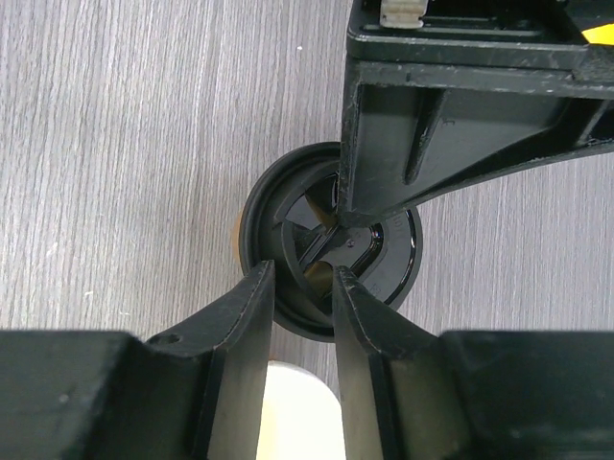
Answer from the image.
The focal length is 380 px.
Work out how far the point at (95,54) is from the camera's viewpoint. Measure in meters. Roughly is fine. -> Roughly 0.22 meters.
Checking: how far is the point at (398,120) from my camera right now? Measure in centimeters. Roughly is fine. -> Roughly 11 centimeters.
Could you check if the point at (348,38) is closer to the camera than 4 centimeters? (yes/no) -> No.
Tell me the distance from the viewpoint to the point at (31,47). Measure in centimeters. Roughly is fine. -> Roughly 20 centimeters.
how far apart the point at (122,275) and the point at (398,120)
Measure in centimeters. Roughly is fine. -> Roughly 19 centimeters.
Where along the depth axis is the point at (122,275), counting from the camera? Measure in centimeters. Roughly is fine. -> Roughly 22 centimeters.
